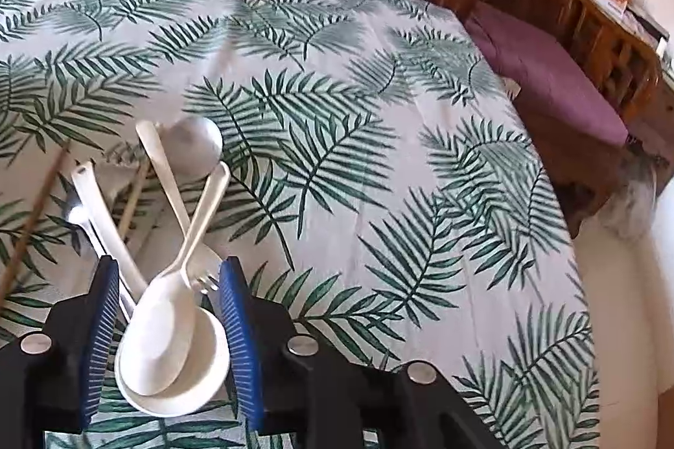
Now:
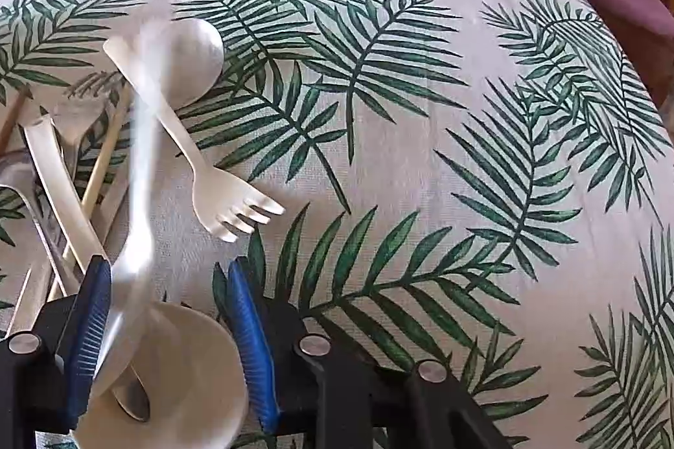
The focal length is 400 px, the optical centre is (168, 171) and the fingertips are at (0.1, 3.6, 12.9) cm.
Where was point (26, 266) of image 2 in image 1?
[66, 279]
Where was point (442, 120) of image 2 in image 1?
[368, 216]
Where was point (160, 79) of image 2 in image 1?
[173, 161]
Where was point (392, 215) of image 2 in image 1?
[321, 274]
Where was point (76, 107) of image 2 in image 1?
[113, 170]
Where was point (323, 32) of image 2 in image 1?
[293, 139]
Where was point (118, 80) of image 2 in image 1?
[141, 154]
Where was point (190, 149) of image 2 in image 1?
[184, 217]
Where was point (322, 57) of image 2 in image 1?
[289, 160]
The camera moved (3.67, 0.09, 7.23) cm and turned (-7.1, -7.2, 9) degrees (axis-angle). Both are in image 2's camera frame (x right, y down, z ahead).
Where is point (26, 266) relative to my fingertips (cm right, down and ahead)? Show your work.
Match in image 1: (66, 279)
Lens distortion: small
Without the rotation = (66, 279) rotated by (7.1, 7.2, -9) degrees = (133, 236)
Shift in x = 133 - 26 = 107 px
Pixels from centre = 133 - 168 = -35 px
Depth = (focal length · move right - pixels from centre · move ahead) / shift = (400 · 3.67 - (-35) · 7.23) / 107 = (1468 - (-253.05)) / 107 = 1721.05 / 107 = 16.1 cm
Right of the camera ≈ -6.1 cm
Down from the camera ≈ 4.1 cm
From the fingertips = (right, down, depth) - fingertips = (-6.1, 4.1, 16.1) - (0.1, 3.6, 12.9) = (-6.2, 0.5, 3.2) cm
Between the fingers? no
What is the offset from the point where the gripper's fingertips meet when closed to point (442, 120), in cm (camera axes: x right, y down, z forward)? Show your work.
Match in image 1: (368, 216)
Lens distortion: too large to triangulate
Estimated depth ≈ 14.9 cm
Right of the camera ≈ 12.4 cm
Down from the camera ≈ -2.3 cm
From the fingertips = (right, down, depth) - fingertips = (12.4, -2.3, 14.9) - (0.1, 3.6, 12.9) = (12.3, -5.9, 2.0) cm
Between the fingers? no
